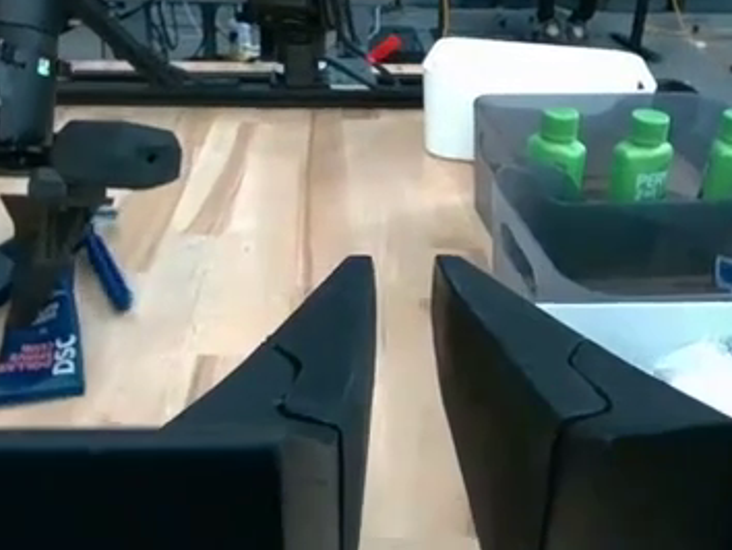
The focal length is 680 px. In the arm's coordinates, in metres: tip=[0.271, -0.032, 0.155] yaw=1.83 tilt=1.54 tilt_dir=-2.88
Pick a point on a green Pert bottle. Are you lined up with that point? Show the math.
Green Pert bottle: pixel (555, 149)
Going straight down, the gripper lands: below the picture
Error right in the picture ≈ 0.115 m
Error up in the picture ≈ 0.302 m
Picture right, in the arm's axes = (cos(yaw), sin(yaw)) = (cos(1.83), sin(1.83)) = (-0.256, 0.967)
Picture up, in the arm's axes = (-sin(yaw), cos(yaw)) = (-0.967, -0.256)
Move = error right × picture right + error up × picture up = 0.115 × (-0.256, 0.967) + 0.302 × (-0.967, -0.256) = (-0.321, 0.034) m
Target = tip + move = (0.271, -0.032) + (-0.321, 0.034) = (-0.050, 0.002) m
Distance to move = √((-0.321)² + 0.034²) = 0.323 m
Lined up (within 0.02 m)? 0.323 ≥ 0.02, so no
